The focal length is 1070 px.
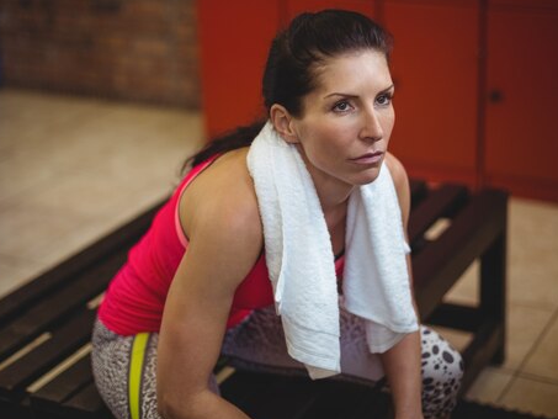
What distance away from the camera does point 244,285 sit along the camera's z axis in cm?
204

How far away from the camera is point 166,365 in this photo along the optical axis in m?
1.92

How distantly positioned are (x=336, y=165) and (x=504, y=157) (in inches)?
93.5

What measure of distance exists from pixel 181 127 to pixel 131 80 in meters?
0.55

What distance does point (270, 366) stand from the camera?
7.54 feet

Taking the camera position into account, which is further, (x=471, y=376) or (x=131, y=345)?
(x=471, y=376)

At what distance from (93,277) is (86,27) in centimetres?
316

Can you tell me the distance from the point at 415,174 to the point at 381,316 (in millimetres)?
2296

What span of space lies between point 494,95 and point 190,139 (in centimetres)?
158

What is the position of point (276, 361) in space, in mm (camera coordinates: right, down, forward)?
(-5, 325, 2289)

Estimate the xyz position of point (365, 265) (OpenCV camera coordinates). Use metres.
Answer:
(0.17, 0.11, 2.12)

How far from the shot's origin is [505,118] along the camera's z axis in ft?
13.4

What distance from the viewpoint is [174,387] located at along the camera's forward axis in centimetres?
192

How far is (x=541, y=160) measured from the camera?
13.4ft

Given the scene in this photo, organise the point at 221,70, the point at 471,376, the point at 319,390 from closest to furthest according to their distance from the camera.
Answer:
1. the point at 319,390
2. the point at 471,376
3. the point at 221,70

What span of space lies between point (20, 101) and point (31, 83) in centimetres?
22

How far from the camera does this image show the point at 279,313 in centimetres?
197

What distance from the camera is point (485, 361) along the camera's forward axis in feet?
9.77

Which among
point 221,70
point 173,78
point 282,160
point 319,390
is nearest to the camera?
point 282,160

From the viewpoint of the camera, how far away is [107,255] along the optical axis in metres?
2.82

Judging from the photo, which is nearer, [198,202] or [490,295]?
[198,202]

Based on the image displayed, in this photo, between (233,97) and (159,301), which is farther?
(233,97)

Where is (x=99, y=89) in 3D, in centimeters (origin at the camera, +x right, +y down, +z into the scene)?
(-96, -64, 567)
